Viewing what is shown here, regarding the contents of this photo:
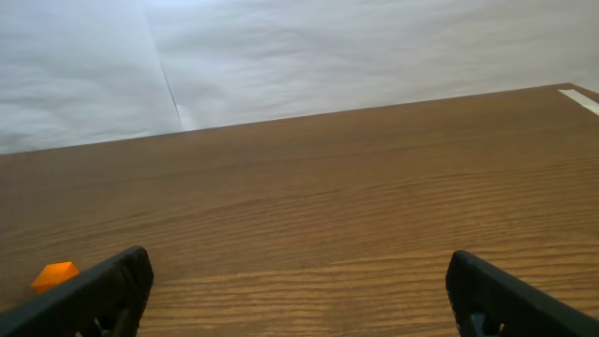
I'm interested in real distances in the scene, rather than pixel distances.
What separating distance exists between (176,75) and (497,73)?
624mm

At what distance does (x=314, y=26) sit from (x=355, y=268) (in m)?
0.426

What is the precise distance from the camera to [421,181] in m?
0.407

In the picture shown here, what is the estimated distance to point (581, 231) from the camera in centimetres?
30.6

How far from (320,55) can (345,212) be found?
33.2 cm

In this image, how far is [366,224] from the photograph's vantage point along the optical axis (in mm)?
351

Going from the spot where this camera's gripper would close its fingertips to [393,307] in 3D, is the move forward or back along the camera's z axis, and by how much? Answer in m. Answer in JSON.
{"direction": "forward", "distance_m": 0.163}

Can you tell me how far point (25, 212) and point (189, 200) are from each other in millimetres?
257

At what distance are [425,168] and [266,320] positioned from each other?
297 millimetres

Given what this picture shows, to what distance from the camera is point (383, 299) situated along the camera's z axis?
270 millimetres

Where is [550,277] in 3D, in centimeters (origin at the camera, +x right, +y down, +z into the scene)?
(22.3, 9.3, 26.8)

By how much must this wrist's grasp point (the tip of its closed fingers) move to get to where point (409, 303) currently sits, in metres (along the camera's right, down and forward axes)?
(0.096, 0.084, 0.164)

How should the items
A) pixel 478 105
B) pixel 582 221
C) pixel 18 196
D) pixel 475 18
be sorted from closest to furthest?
pixel 582 221, pixel 18 196, pixel 475 18, pixel 478 105

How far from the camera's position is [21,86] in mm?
581

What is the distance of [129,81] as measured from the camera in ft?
1.913

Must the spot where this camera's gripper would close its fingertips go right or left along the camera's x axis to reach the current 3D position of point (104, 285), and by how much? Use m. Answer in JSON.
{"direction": "left", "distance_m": 0.049}

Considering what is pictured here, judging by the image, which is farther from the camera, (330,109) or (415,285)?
(330,109)

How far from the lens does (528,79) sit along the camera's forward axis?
23.89 inches

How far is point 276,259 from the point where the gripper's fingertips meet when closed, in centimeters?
23.3

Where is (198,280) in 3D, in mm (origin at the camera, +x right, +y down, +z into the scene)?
(-101, 111, 311)

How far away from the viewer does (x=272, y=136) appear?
57.2cm

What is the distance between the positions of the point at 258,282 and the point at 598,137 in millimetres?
523

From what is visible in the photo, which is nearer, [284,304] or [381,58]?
[284,304]

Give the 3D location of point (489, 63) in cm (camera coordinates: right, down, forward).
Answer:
(37.0, -20.9, 58.7)

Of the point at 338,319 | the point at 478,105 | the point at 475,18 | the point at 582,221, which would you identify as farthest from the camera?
the point at 478,105

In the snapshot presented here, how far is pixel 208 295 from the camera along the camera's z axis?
29.5 cm

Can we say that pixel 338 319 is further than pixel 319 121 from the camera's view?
No
